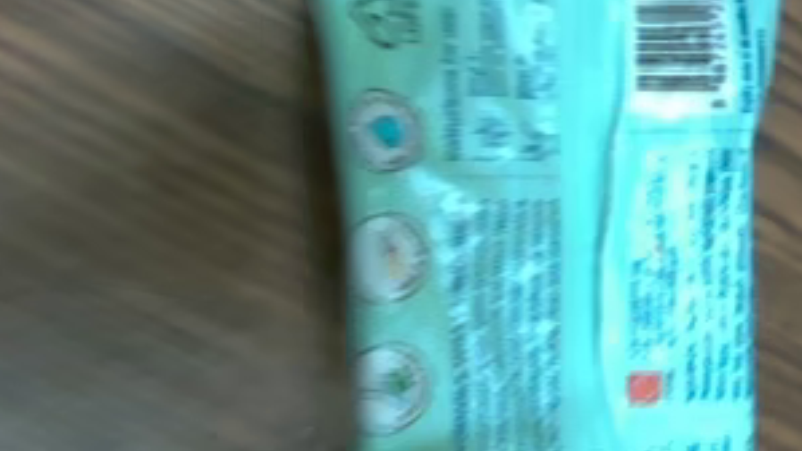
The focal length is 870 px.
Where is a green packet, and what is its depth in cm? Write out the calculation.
Pixel: (545, 17)
Endpoints: (349, 256), (748, 274)
Span in pixels = √((748 - 349)² + (274 - 256)²) = 399 px
Physical span ≈ 6.4 cm
Distance = focal length · physical span / span in pixels = 870 · 6.4 / 399 = 14.0 cm
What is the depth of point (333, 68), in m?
0.131
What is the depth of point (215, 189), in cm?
14.9
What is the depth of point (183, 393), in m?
0.152
